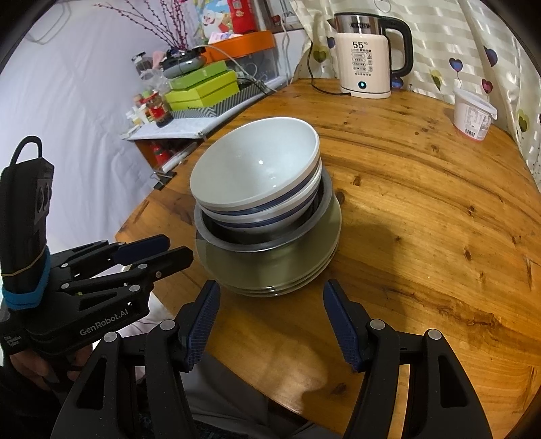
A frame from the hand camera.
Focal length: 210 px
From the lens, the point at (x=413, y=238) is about 0.184 m away.
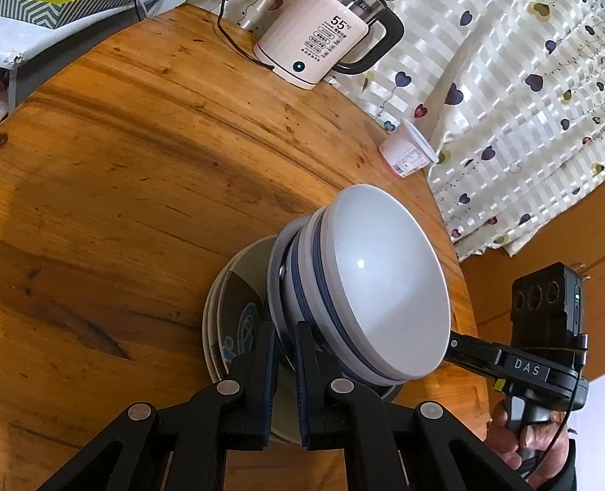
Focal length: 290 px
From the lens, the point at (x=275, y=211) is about 0.264 m away.
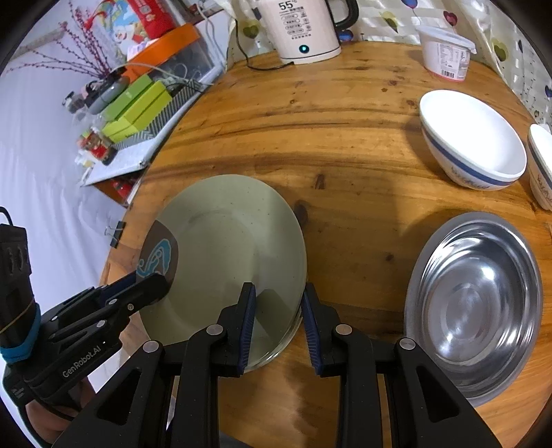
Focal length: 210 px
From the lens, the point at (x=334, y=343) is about 0.072 m away.
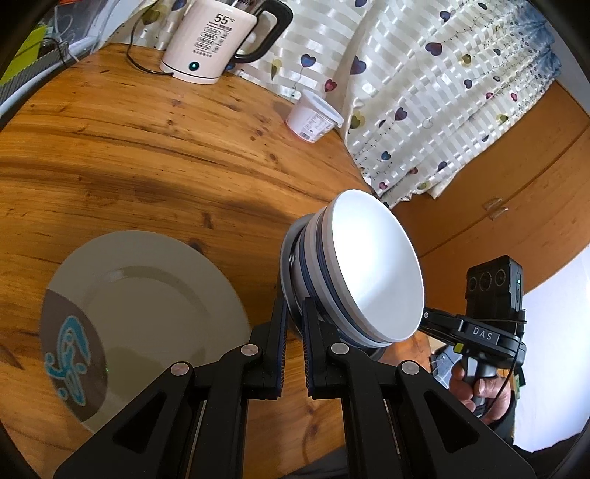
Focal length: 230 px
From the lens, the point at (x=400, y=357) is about 0.309 m away.
